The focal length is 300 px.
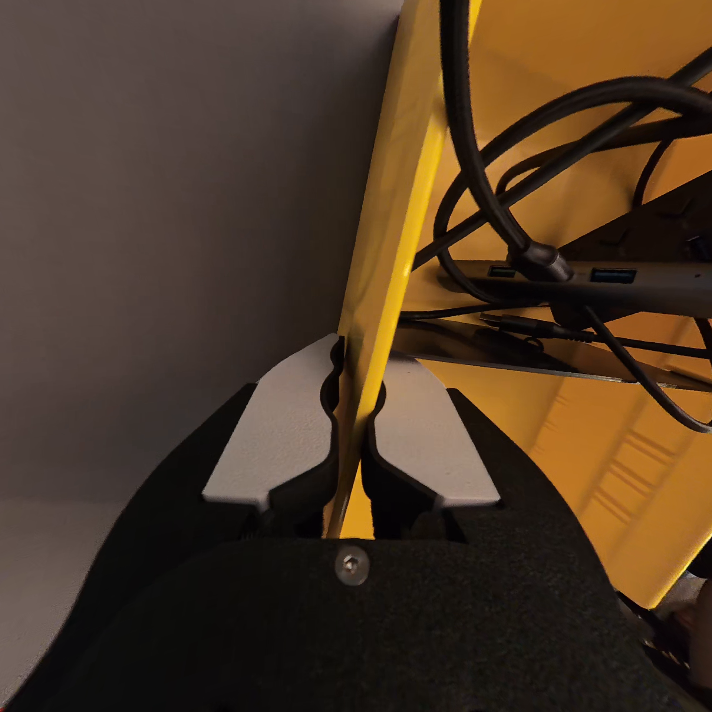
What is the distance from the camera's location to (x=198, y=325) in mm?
160

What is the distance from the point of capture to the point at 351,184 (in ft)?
0.500

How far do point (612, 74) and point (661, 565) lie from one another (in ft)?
0.867

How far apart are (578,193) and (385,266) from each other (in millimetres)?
173

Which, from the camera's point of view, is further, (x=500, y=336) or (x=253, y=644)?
(x=500, y=336)

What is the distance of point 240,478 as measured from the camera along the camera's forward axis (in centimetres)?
6.7

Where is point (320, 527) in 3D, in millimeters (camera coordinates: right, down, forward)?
(-19, 89, 155)

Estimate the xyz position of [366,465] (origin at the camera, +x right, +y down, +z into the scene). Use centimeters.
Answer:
(0.3, 2.9, 7.8)

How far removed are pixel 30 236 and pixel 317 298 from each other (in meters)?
0.129

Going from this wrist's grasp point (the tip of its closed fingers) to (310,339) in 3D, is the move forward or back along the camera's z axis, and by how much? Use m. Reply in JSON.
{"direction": "forward", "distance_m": 0.034}

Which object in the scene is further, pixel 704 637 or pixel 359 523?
pixel 704 637

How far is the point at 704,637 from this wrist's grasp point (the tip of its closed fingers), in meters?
0.661

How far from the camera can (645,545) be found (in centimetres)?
18.2

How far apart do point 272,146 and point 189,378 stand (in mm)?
127

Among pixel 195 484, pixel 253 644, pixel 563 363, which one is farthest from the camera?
pixel 563 363

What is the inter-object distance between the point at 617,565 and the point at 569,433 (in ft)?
0.274

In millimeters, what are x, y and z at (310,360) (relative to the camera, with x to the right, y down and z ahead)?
(-16, 2, 106)

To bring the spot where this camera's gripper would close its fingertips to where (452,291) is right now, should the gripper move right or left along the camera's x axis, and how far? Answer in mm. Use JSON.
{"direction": "right", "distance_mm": 58}

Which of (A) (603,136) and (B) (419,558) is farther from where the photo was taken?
(A) (603,136)

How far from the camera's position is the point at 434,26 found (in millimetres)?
76

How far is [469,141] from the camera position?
68 millimetres

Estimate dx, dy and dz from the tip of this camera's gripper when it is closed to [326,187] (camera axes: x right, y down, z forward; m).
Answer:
(-0.014, -0.076, 0.006)

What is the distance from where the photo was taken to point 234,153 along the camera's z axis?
137 millimetres

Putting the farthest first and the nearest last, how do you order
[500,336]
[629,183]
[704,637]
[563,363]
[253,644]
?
1. [704,637]
2. [629,183]
3. [500,336]
4. [563,363]
5. [253,644]

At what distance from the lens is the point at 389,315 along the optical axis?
0.082 meters

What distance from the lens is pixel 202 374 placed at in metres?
0.171

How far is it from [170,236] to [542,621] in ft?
0.592
